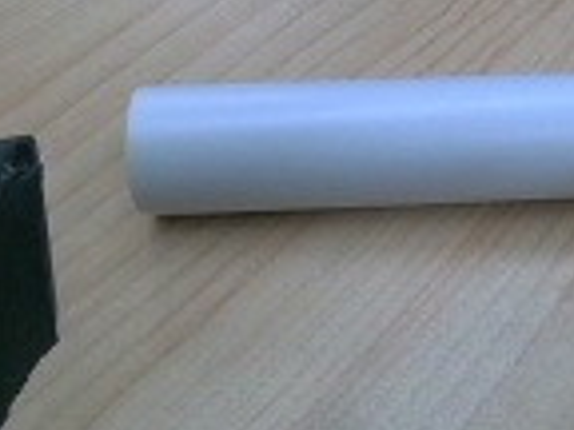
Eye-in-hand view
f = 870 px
### I'd like to know the distance between the point located at (x=492, y=137) and the point at (x=352, y=308). [centimetres] Format: JSON
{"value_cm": 4.2}

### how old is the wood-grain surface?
Can't tell its age from a photo.

### Compute the depth of the point at (x=288, y=348) in camera coordinates. [centimetres] Format: JSON
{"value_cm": 16.5}

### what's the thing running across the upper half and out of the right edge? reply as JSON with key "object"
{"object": "smooth white cylinder, like a tube or handle"}

### which is deeper the point at (x=364, y=209) or the point at (x=29, y=93)
Format: JSON
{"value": "point at (x=29, y=93)"}

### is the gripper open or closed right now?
Can't say for sure, since only one dark jaw-like part is in view at the left edge.

### Does the point at (x=504, y=1) or the point located at (x=492, y=137) sit farther from the camera? Format: JSON
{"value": "point at (x=504, y=1)"}

